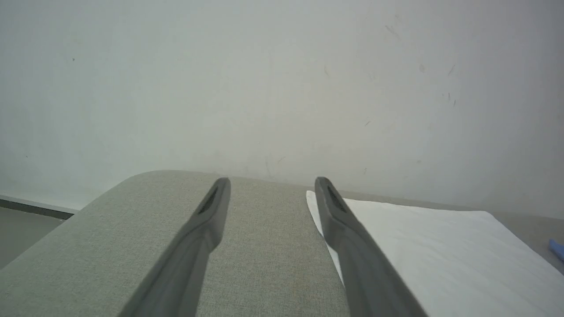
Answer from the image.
**Is point column 246, row 290 at less than 0.3 m from the camera?**
yes

**Is point column 484, row 143 at less than 1 m from the camera?**
yes

**Is point column 467, row 291 at less than 0.6 m from the camera?**
yes

**Is point column 325, row 115 at less than 0.4 m from the camera?**
no

**Is point column 512, row 51 at less than 0.9 m from the camera?**
yes

**Is point column 398, row 263 at less than 0.15 m from the camera?**
no

**Depth of point column 492, row 218 from the viewer, in m?**
0.403 m

**what's the real distance point column 398, row 263 to point column 246, row 290
(in m)**
0.204 m

